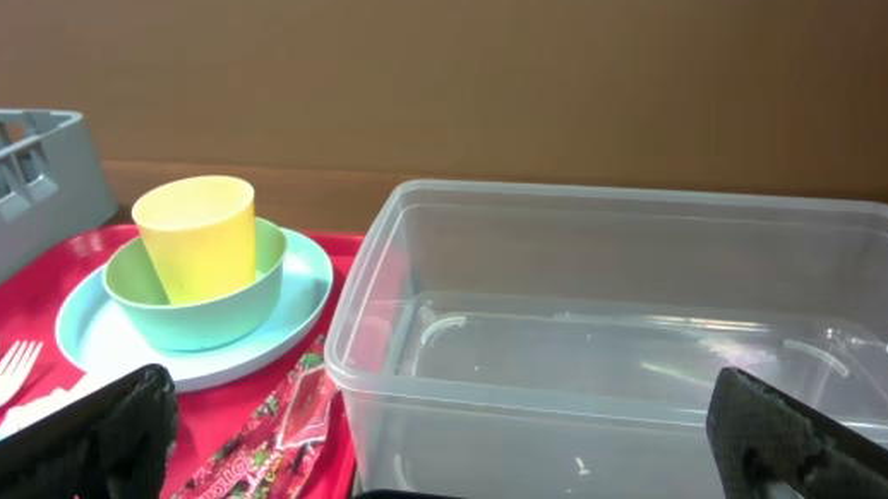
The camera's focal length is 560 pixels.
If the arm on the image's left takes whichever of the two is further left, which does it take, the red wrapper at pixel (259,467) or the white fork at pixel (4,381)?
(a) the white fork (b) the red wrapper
a
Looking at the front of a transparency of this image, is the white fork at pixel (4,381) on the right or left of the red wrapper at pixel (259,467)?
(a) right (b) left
b
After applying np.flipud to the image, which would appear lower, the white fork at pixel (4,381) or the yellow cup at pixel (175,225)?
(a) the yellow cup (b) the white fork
a
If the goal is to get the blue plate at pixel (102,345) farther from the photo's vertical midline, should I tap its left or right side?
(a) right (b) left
a
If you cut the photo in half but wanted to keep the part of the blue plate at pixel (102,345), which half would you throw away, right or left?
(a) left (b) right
b
